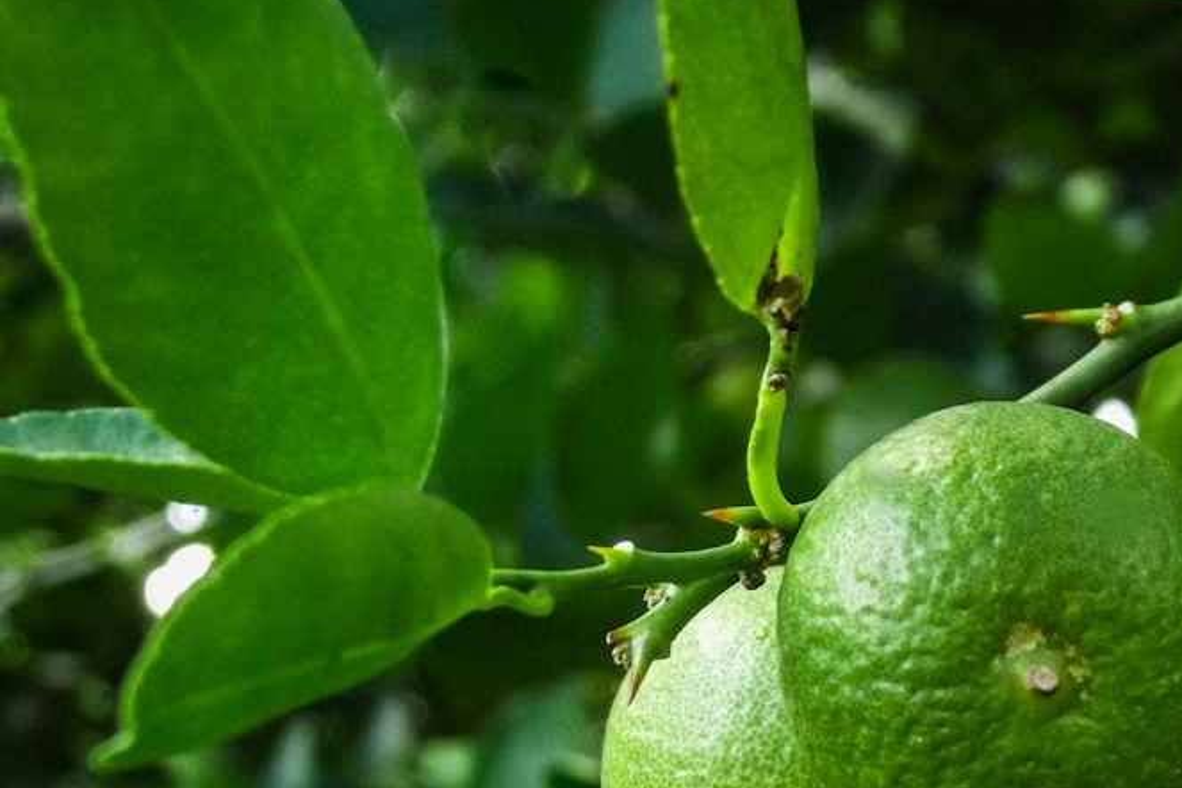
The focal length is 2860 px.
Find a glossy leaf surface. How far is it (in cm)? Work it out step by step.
Position in the image: (300, 617)
Edges: (97, 756), (467, 521)
Apparent span = sqrt((467 - 97)**2 + (756 - 521)**2) = 438 px
Real span ~ 4.0 cm
Depth = focal length * real span / apparent span = 2860 * 4.0 / 438 = 26.1 cm
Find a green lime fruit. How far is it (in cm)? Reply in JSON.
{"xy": [1015, 642], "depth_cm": 28.1}
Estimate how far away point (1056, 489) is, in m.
0.282
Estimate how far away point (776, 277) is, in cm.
28.7
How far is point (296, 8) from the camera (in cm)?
29.0
